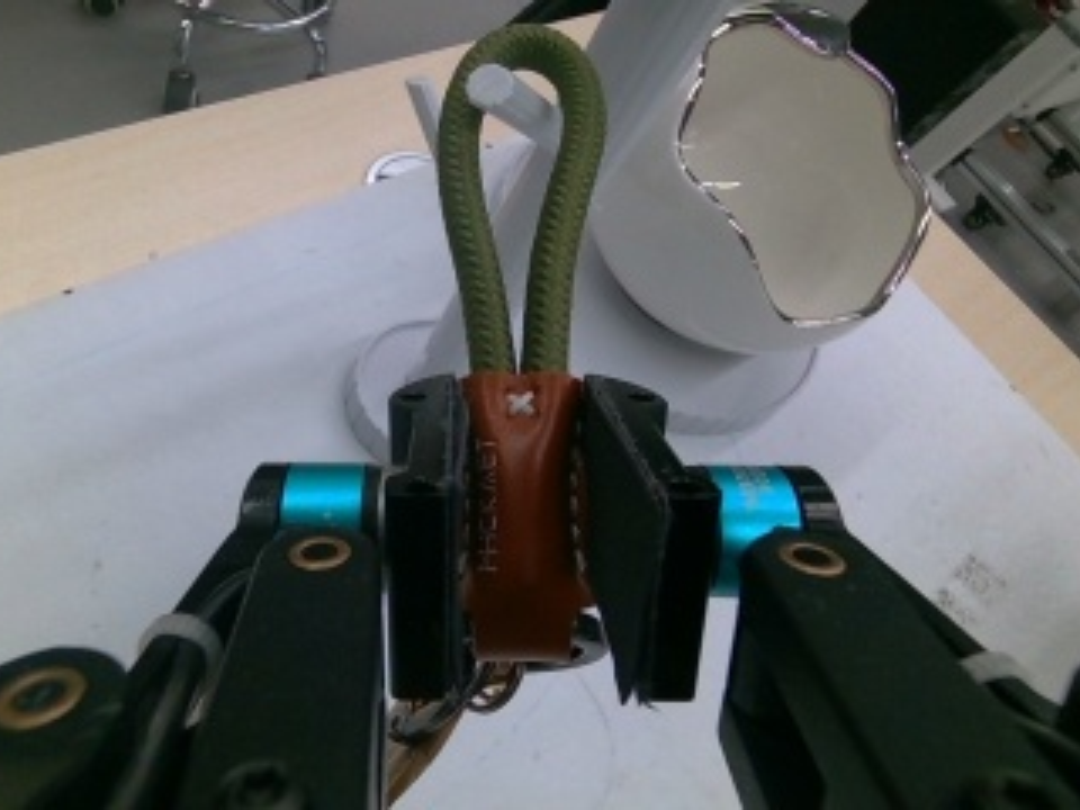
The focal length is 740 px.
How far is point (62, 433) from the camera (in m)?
0.230
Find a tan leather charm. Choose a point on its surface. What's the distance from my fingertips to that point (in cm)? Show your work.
Where the fingertips would meet: pixel (511, 453), depth ≈ 11.4 cm
Tan leather charm: pixel (524, 592), depth ≈ 9.7 cm
Ahead = object depth - fingertip depth = 9.7 - 11.4 = -1.7 cm
Right of the fingertips ≈ 0.0 cm
Down from the fingertips ≈ 1.7 cm
Distance = sqrt(ahead^2 + right^2 + down^2) = sqrt((-1.7)^2 + 0.0^2 + 1.7^2) = 2.4 cm
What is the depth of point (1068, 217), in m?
1.841
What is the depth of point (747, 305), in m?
0.257
